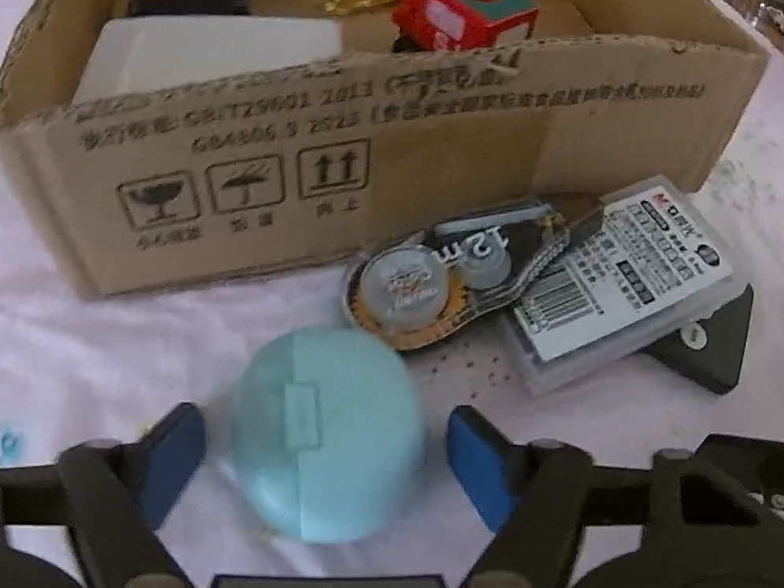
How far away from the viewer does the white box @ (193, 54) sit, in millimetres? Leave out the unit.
173

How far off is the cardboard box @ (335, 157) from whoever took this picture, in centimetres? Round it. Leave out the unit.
16

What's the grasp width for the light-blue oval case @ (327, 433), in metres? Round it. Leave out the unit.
0.05

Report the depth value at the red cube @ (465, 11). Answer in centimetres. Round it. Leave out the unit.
18

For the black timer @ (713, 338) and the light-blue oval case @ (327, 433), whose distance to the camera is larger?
black timer

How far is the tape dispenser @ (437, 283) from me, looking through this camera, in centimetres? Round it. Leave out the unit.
17

